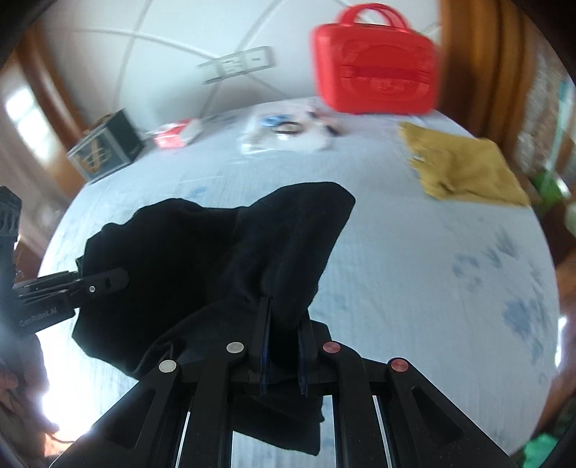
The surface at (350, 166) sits 0.404 metres from the camera.
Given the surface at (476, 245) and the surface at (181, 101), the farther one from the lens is the surface at (181, 101).
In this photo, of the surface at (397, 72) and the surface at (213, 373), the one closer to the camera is the surface at (213, 373).
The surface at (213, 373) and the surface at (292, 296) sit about 0.055 metres from each other.
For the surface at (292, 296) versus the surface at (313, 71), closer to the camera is the surface at (292, 296).
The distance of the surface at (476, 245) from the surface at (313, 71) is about 0.681 metres.
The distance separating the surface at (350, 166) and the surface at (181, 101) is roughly 0.675 metres.
